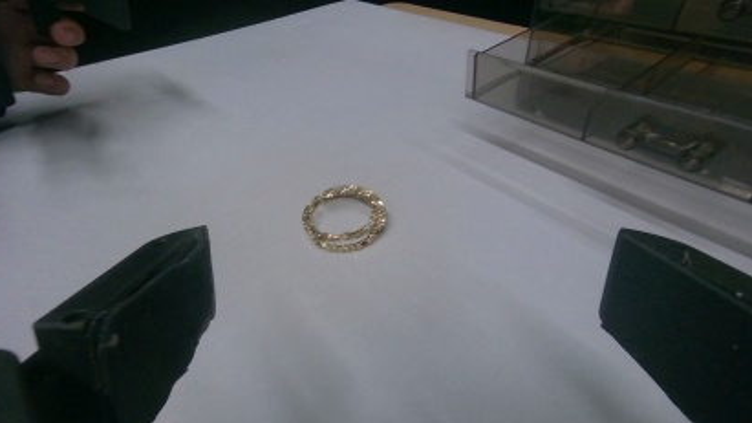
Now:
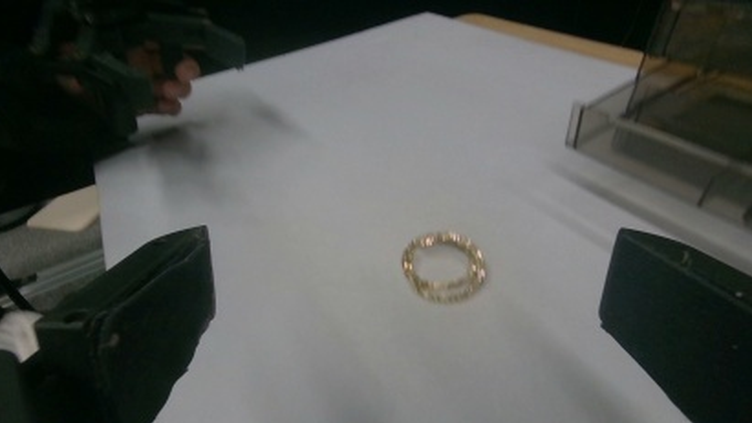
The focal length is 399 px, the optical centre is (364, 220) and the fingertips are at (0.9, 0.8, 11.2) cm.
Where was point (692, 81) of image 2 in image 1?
[582, 41]
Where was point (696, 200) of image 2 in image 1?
[580, 134]
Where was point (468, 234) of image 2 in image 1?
[370, 187]
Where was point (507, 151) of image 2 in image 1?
[415, 112]
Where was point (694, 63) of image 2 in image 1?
[581, 21]
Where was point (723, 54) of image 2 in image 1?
[608, 9]
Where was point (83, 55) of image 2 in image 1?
out of view
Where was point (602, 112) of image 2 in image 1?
[499, 57]
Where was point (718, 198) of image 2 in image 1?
[598, 129]
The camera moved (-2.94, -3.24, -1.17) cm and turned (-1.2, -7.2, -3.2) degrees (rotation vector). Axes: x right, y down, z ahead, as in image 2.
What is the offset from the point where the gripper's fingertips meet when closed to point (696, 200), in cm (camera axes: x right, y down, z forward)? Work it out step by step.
In image 1: (580, 134)
Lens distortion: small
Without the rotation = (580, 134) rotated by (1.2, 7.2, 3.2) degrees = (656, 132)
Disparity in y = 132 - 200 = -68 px
Pixels from centre = 132 - 220 = -88 px
Depth = (focal length · move down - pixels from centre · move ahead) / disparity = (399 · (-3.24) - (-88) · (-1.17)) / (-68) = (-1292.76 - 102.96) / (-68) = -1395.72 / (-68) = 20.5 cm
Right of the camera ≈ 17.3 cm
Down from the camera ≈ -1.1 cm
From the fingertips = (right, down, depth) - fingertips = (17.3, -1.1, 20.5) - (0.9, 0.8, 11.2) = (16.4, -1.9, 9.3) cm
Between the fingers? no
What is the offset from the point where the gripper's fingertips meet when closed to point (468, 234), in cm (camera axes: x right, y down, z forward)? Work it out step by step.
In image 1: (370, 187)
Lens distortion: small
Without the rotation = (370, 187) rotated by (1.2, 7.2, 3.2) degrees = (423, 180)
Disparity in y = 180 - 234 = -54 px
Pixels from centre = 180 - 220 = -40 px
Depth = (focal length · move down - pixels from centre · move ahead) / disparity = (399 · (-3.24) - (-40) · (-1.17)) / (-54) = (-1292.76 - 46.8) / (-54) = -1339.56 / (-54) = 24.8 cm
Right of the camera = (x - centre x) · depth / focal length = (468 - 364) · 24.8 / 399 = 6.5 cm
Down from the camera = (y - centre y) · depth / focal length = (234 - 220) · 24.8 / 399 = 0.9 cm
From the fingertips = (right, down, depth) - fingertips = (6.5, 0.9, 24.8) - (0.9, 0.8, 11.2) = (5.6, 0.1, 13.6) cm
Between the fingers? no
